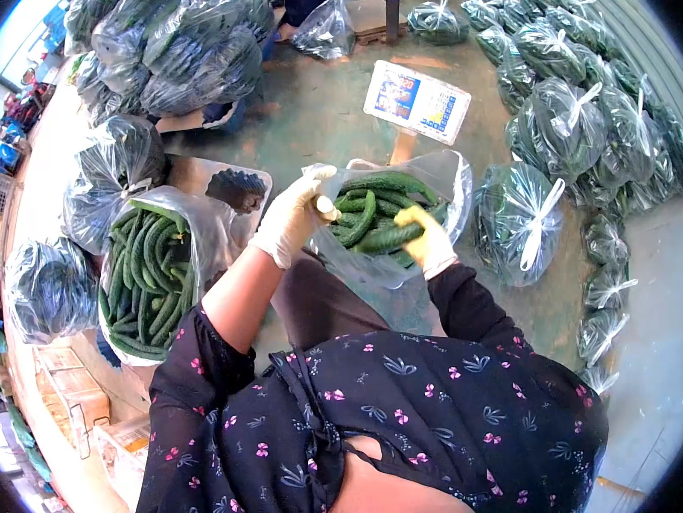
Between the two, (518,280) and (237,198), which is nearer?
(518,280)

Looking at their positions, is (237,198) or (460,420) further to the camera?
(237,198)

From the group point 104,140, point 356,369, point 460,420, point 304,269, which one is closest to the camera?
point 460,420

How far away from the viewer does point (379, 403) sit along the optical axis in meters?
0.183

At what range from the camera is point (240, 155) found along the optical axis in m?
0.987

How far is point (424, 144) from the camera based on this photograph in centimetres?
89.4

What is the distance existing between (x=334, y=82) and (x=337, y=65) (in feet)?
0.388

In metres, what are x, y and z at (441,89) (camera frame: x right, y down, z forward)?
(0.237, -0.384, 0.485)

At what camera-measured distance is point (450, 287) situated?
0.401 m

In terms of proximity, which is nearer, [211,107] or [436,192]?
[436,192]

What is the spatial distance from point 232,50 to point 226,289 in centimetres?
83.2

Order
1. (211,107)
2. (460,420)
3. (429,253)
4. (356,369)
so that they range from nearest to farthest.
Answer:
1. (460,420)
2. (356,369)
3. (429,253)
4. (211,107)

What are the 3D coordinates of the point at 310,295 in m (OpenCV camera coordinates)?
(-0.047, 0.060, 0.399)

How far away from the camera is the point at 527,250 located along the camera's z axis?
0.547 metres

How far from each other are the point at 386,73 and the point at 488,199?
43.7 centimetres

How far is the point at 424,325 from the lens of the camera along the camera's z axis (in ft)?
2.735

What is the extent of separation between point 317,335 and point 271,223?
0.193 metres

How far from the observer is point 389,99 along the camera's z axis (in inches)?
21.40

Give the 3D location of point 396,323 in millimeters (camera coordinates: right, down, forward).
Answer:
(184, 220, 834)

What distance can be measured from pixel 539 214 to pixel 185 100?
123.2cm

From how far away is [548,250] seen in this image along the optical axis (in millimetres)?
575

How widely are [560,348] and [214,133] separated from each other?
6.104 feet

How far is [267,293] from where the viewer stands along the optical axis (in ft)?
1.065
